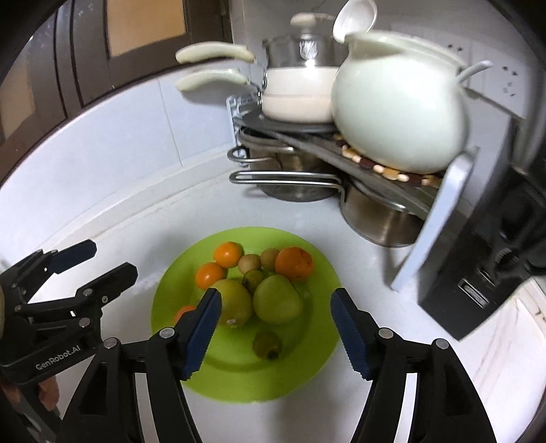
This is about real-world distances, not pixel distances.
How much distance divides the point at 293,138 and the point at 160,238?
0.264 metres

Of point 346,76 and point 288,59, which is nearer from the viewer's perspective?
point 346,76

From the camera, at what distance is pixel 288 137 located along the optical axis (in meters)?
0.253

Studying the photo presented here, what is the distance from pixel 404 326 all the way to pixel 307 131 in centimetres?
26.7

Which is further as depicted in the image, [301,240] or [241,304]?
[301,240]

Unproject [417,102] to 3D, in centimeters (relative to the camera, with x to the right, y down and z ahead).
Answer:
(10.6, -9.9, 10.8)

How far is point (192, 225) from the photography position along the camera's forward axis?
33.4 centimetres

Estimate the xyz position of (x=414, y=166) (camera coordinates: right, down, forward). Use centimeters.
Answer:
(12.4, -6.0, 15.1)

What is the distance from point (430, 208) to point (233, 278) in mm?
225

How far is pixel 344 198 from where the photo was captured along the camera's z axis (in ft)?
0.941

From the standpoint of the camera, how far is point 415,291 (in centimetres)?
21.9

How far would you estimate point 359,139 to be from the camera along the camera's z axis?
0.172 m

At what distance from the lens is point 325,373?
0.170 meters

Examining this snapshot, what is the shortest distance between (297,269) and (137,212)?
365 mm

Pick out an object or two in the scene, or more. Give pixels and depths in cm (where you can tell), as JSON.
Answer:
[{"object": "lime green plate", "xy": [307, 368], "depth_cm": 16.1}, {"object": "small green fruit", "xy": [267, 345], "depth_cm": 17.1}, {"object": "black box", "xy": [478, 279]}, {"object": "white pot", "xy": [398, 112], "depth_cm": 12.3}]

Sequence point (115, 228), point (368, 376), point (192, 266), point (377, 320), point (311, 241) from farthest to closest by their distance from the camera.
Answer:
1. point (115, 228)
2. point (311, 241)
3. point (192, 266)
4. point (377, 320)
5. point (368, 376)

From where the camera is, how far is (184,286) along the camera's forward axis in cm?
24.0

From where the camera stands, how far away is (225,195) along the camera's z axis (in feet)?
1.276
